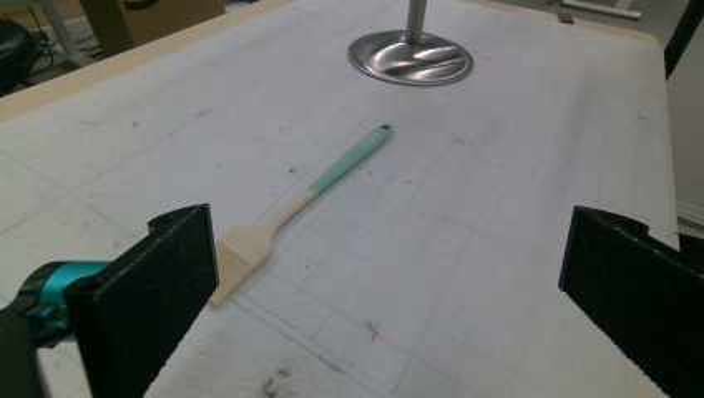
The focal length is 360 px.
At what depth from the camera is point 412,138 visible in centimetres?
31.3

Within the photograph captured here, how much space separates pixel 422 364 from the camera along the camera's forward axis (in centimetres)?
18.0

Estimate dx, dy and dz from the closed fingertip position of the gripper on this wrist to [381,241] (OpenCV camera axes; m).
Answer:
(0.009, 0.020, 0.120)

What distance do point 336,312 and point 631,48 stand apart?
540mm

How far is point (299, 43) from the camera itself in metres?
0.444

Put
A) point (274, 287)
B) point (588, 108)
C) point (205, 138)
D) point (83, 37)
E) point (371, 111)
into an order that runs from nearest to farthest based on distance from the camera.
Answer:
point (274, 287)
point (205, 138)
point (371, 111)
point (588, 108)
point (83, 37)

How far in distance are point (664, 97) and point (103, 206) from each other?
1.768 feet

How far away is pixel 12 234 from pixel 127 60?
0.252m

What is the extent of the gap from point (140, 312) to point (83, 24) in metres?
2.471

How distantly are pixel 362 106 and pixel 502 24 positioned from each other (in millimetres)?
319

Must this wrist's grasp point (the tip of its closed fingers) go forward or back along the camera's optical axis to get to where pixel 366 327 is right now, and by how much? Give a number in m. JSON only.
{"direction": "forward", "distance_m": 0.078}

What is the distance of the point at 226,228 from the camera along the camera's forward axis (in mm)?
236

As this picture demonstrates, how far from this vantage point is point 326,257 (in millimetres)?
223

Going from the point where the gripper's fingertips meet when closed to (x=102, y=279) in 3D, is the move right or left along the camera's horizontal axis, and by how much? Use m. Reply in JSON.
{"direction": "left", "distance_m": 0.050}

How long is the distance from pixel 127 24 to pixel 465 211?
1.630 metres

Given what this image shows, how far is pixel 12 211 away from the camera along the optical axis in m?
0.239

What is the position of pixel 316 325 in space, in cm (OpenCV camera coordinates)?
(-1.9, 6.8, 19.2)

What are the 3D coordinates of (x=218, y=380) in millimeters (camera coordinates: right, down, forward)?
(-64, 87, 171)

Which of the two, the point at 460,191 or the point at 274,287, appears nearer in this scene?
the point at 274,287

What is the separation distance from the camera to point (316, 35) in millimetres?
462

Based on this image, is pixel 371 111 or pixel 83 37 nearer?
pixel 371 111

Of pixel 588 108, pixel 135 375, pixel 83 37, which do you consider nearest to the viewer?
pixel 135 375

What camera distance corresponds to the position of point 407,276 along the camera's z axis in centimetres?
21.5

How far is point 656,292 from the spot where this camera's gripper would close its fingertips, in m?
0.067

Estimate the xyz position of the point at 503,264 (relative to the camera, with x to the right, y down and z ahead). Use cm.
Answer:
(9.4, 4.1, 22.4)

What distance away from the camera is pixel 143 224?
23.5 centimetres
